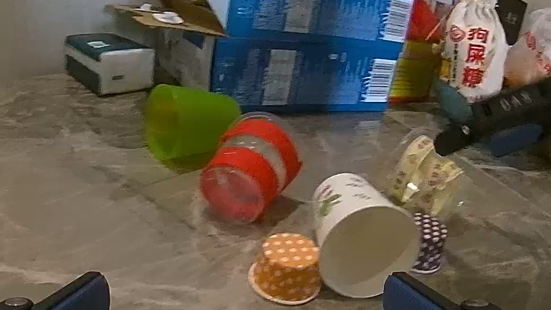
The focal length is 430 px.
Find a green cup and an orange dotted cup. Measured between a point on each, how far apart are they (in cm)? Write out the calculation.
Green cup: pixel (186, 122), depth ≈ 38.7 cm
Orange dotted cup: pixel (284, 272), depth ≈ 26.1 cm
Gap in the image plane ≈ 13.5 cm
Depth gap = 38.7 - 26.1 = 12.6 cm
Distance = √(gap in the image plane² + depth gap²) = √(13.5² + 12.6²) = 18.5 cm
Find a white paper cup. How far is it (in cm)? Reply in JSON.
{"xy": [366, 238], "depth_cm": 26.3}
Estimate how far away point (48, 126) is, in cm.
45.7
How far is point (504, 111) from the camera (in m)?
0.248
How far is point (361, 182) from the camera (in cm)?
30.9
